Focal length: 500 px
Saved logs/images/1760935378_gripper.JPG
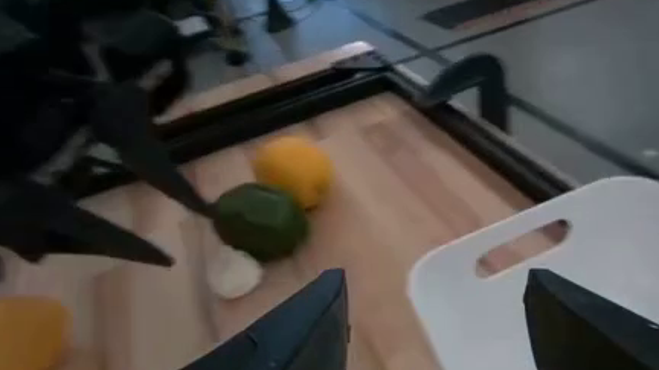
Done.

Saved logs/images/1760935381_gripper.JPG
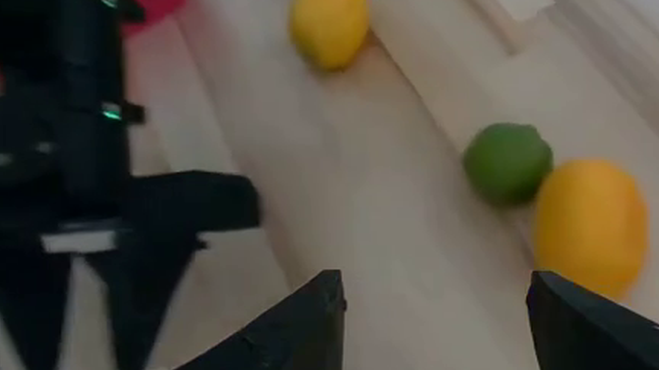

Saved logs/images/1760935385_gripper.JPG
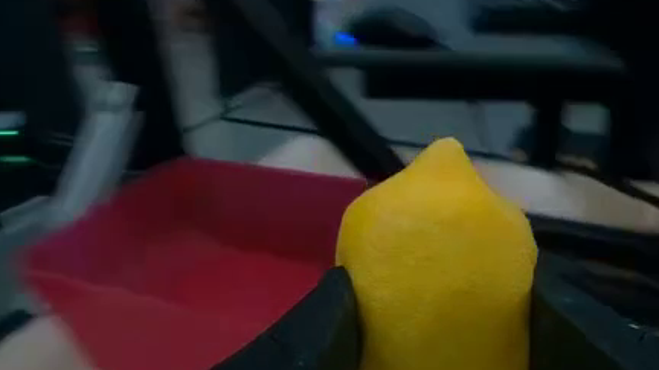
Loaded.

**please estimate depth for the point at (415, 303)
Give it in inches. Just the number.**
3.5

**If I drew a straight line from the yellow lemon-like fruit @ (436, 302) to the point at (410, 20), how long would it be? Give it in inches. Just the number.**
18.4

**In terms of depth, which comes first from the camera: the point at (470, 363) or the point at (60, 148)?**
point at (470, 363)

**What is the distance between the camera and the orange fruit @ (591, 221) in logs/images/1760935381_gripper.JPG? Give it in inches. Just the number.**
8.8

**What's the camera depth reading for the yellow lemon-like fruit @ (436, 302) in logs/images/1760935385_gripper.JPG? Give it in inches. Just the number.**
3.4

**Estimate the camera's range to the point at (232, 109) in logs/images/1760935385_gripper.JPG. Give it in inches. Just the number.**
102.9

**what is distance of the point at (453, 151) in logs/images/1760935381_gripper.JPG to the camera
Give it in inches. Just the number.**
12.7

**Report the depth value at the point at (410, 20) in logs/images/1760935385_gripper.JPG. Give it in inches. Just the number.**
20.1

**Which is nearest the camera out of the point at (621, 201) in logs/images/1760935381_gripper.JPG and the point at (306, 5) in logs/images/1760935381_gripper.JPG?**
point at (621, 201) in logs/images/1760935381_gripper.JPG

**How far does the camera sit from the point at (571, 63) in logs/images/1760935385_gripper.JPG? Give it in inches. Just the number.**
17.4

